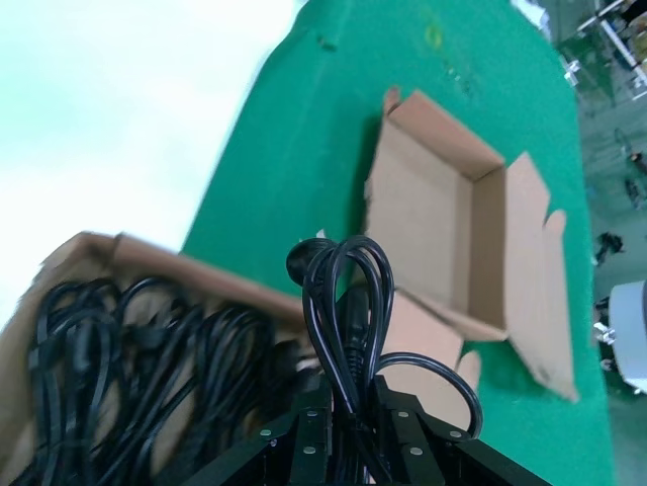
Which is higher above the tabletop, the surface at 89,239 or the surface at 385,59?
the surface at 89,239

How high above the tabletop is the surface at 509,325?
around 50mm

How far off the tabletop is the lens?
around 323mm

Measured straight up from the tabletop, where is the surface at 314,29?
around 20mm

